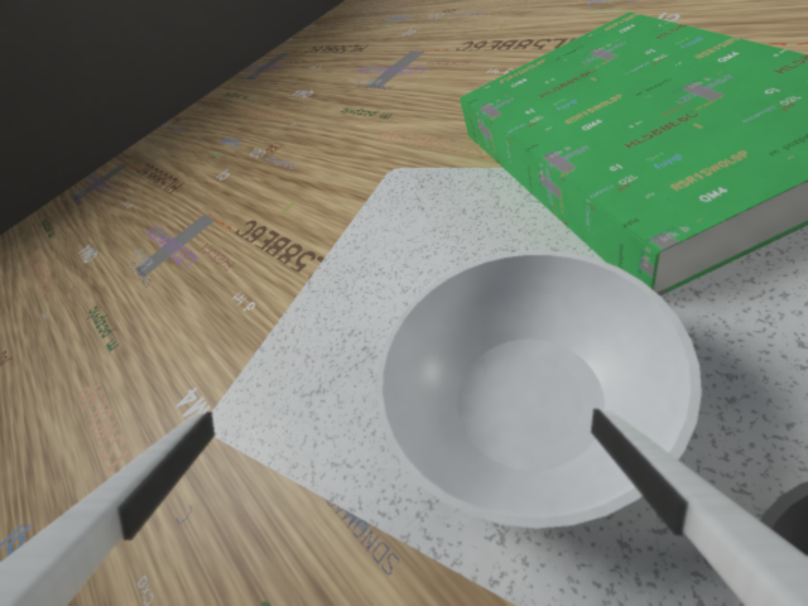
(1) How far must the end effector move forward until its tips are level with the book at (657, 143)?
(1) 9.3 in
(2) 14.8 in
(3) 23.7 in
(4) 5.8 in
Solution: (4)
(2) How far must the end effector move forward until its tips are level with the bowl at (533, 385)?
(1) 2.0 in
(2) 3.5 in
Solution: (2)
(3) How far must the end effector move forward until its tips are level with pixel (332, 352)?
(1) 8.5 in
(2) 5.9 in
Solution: (2)
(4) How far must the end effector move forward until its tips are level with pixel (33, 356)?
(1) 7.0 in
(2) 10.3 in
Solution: (2)
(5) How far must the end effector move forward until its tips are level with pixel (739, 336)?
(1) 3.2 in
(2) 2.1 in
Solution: (1)
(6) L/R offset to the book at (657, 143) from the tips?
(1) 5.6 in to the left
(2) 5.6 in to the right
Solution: (2)
